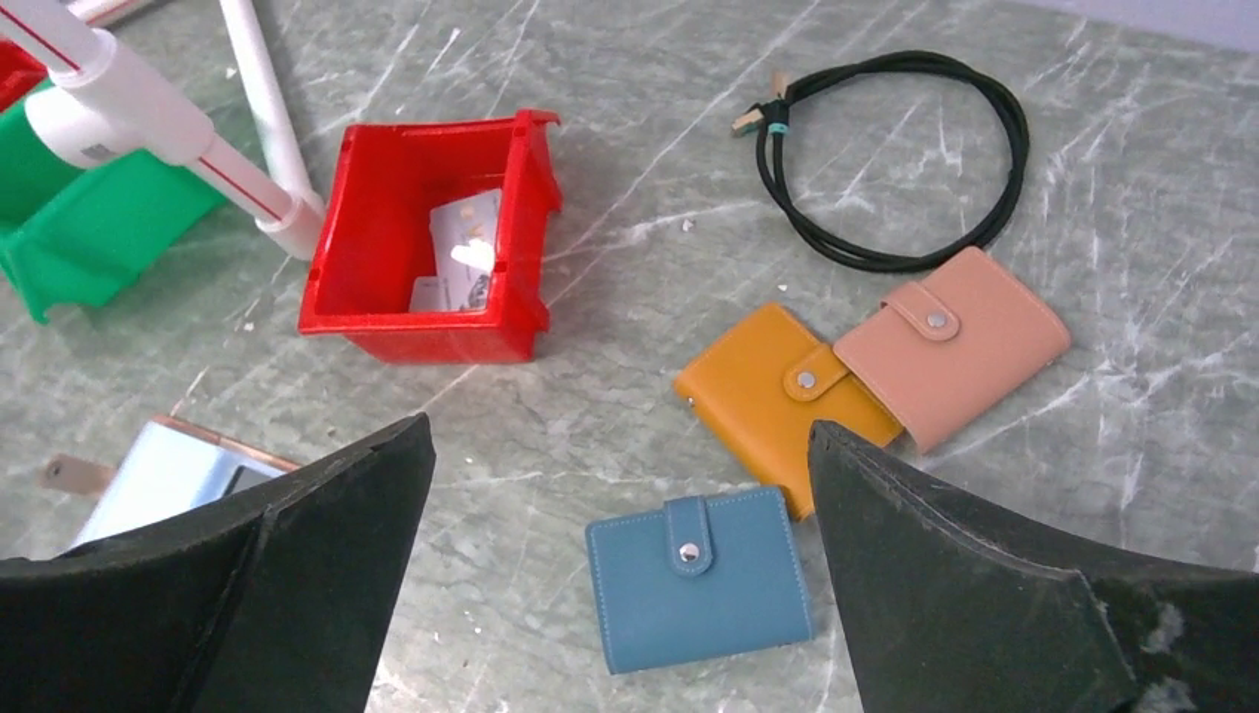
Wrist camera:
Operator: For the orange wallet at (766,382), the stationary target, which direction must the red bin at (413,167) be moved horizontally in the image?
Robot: right
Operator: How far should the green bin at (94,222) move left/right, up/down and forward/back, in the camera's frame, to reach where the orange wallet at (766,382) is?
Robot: right by 44.3 cm, down by 10.6 cm and back by 7.6 cm
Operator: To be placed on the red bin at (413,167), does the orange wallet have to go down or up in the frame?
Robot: up
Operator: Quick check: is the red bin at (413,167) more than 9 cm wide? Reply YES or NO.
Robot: YES
